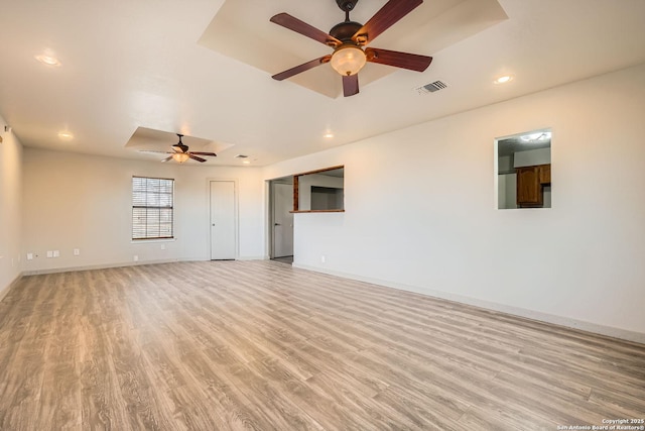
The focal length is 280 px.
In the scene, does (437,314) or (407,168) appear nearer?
(437,314)

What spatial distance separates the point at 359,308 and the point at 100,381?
2.65 metres

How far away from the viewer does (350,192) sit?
17.9 feet

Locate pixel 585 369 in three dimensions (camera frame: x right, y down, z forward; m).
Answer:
(2.04, 1.20, 2.15)

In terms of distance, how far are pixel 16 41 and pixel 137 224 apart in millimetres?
5612

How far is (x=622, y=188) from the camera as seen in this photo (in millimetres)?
2738

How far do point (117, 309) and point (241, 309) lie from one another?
5.33 ft

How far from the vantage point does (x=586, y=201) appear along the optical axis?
292 cm

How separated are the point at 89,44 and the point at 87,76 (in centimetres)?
68

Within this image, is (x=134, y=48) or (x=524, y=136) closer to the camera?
(x=134, y=48)

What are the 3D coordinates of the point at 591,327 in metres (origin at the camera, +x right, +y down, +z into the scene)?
(2.79, 1.16, 2.87)

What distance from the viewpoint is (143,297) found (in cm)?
417

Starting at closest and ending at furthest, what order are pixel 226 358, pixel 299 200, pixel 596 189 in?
1. pixel 226 358
2. pixel 596 189
3. pixel 299 200

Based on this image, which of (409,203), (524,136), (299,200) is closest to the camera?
(524,136)

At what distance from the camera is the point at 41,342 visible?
104 inches

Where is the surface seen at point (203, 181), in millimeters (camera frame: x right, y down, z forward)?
(-3364, -965, 7789)

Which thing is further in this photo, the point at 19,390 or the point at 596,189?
the point at 596,189

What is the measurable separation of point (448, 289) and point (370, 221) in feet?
5.65

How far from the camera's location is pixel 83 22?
2.04 meters

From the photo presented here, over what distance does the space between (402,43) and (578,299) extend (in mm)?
3202

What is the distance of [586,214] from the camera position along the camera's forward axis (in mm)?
2924

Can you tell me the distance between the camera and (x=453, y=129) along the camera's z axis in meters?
3.94

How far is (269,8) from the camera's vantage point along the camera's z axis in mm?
2236
